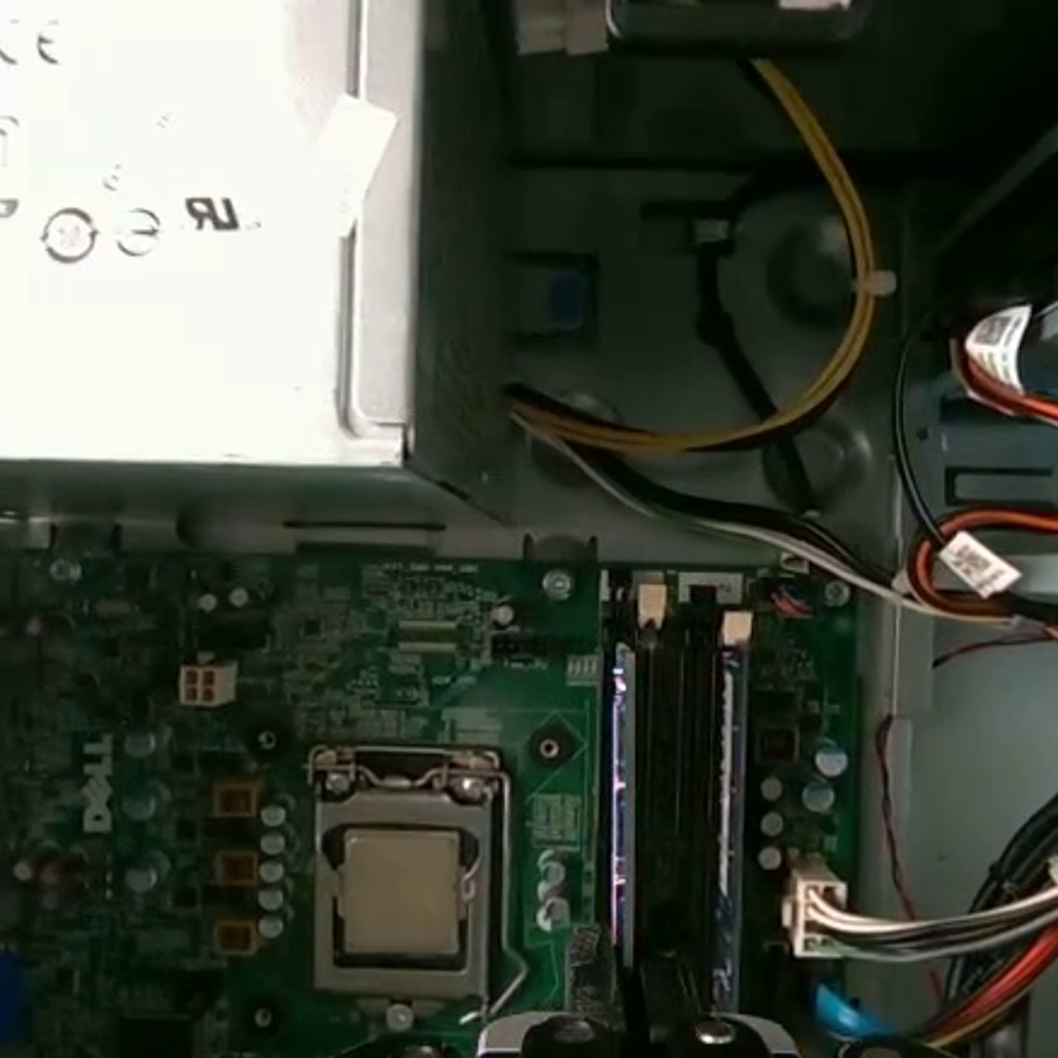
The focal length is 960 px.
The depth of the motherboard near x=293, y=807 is 25.3cm.
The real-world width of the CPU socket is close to 4.7cm.
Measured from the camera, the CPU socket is 24.9cm away.
